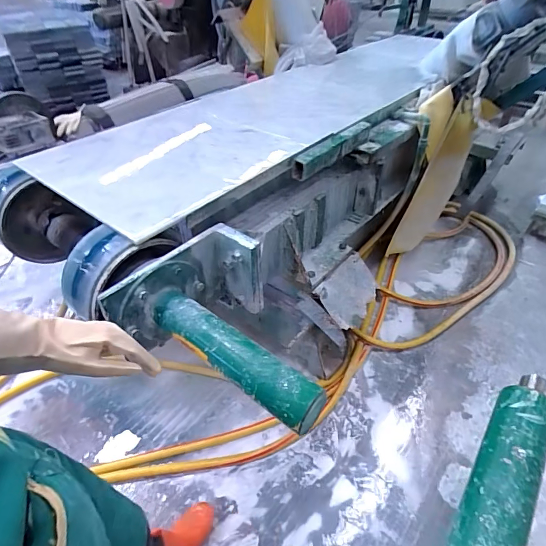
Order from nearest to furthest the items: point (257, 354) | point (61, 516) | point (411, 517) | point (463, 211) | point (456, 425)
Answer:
point (61, 516) → point (257, 354) → point (411, 517) → point (456, 425) → point (463, 211)

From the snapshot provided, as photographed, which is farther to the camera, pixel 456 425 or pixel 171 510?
pixel 456 425

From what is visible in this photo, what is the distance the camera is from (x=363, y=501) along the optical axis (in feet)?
3.717

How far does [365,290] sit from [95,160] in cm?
93.4

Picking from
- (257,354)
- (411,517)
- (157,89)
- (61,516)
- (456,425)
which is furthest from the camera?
(157,89)

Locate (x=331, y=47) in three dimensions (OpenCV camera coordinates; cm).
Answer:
(26.2, -100.6, 168.3)

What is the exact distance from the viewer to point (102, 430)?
1295 millimetres

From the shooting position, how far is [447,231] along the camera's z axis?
1.986 m

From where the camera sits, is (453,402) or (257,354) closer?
(257,354)

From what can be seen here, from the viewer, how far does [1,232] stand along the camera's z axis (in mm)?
1032

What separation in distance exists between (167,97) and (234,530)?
148.1 cm

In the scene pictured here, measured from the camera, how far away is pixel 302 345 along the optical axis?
1312 mm

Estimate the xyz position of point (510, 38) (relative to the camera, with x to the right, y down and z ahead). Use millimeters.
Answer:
(730, -721, 1158)

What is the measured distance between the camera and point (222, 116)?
4.161 ft

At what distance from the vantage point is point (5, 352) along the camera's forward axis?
408 millimetres

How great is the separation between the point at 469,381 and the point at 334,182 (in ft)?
2.947

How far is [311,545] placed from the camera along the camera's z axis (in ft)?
3.466

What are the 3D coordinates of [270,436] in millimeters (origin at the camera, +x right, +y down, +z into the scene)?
(-10, 550, 1267)

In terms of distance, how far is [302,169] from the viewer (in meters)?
1.057

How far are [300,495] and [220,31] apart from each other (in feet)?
7.610

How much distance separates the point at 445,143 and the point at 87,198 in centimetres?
126.0

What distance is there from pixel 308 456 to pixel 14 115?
1.364m

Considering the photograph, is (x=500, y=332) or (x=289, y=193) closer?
(x=289, y=193)
